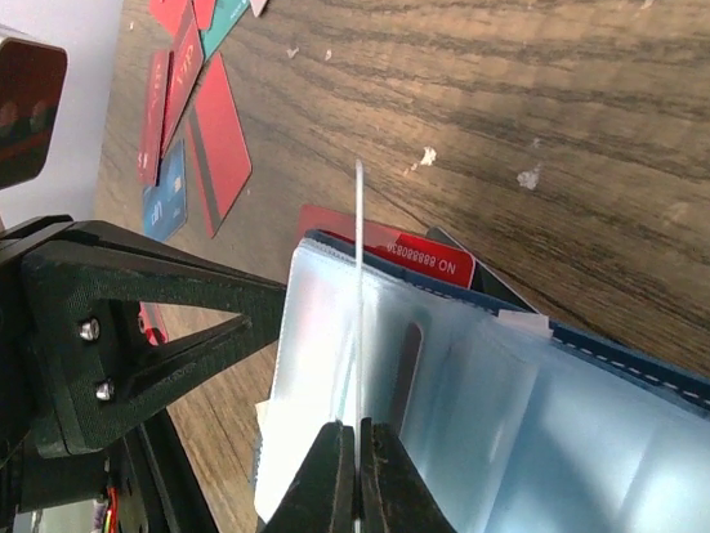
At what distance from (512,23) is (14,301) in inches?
5.79

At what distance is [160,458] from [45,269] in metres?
0.217

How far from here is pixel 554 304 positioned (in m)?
0.106

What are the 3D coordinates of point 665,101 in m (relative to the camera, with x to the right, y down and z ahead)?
(0.056, -0.030, 0.091)

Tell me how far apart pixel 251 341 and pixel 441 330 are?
0.264ft

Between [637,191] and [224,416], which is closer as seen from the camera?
[637,191]

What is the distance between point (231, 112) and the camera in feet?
0.806

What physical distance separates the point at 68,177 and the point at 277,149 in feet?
1.472

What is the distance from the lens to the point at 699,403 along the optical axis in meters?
0.078

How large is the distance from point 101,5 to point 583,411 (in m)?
0.581

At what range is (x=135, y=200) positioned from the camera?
0.382 metres

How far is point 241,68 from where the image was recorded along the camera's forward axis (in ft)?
0.784

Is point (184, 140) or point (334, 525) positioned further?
point (184, 140)

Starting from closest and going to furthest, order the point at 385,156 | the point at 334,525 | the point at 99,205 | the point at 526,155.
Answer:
the point at 334,525 < the point at 526,155 < the point at 385,156 < the point at 99,205

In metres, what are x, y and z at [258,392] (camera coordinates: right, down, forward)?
(-0.040, 0.053, 0.209)

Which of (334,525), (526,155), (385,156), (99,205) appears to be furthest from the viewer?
(99,205)

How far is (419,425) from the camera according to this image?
0.381 ft

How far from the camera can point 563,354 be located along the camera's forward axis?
9.0 centimetres

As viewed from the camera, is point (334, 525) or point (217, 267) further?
point (217, 267)

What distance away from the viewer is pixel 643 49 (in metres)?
0.095

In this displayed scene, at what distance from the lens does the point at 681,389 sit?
82 mm

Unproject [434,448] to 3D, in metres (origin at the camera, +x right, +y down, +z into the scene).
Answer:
(0.018, 0.041, 0.113)

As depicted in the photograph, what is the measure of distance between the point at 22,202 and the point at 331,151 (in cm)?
50.6
